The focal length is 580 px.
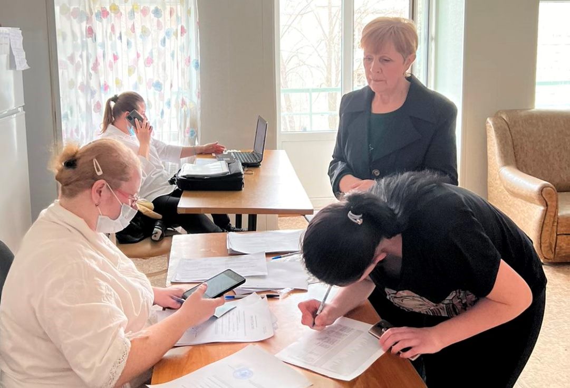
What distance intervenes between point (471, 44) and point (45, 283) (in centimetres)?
386

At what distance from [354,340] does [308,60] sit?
3.98m

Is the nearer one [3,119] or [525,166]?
[3,119]

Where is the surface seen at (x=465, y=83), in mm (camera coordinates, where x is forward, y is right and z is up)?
(4336, 1354, 831)

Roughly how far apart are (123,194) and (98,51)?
116 inches

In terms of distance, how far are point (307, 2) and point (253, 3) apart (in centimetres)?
99

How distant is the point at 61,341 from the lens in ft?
3.75

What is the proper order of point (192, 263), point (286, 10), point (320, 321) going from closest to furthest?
point (320, 321)
point (192, 263)
point (286, 10)

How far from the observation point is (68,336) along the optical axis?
3.74 feet

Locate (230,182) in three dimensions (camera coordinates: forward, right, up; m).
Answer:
(2.61, -0.25, 0.05)

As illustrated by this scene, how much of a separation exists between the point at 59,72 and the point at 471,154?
3068 mm

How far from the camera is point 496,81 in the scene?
4.37 m

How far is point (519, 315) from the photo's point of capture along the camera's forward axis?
4.78ft

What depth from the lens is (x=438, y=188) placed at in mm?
1249

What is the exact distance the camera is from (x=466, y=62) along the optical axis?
170 inches

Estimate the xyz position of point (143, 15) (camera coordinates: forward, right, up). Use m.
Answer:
(4.03, -0.99, 1.25)

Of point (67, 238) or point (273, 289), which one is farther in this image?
point (273, 289)

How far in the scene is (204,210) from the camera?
2.32 m

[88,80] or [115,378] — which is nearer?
[115,378]

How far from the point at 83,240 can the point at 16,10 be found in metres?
3.19

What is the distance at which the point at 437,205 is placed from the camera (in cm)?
120

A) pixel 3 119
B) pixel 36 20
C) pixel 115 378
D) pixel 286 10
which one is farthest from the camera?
pixel 286 10

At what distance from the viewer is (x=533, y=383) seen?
242 cm
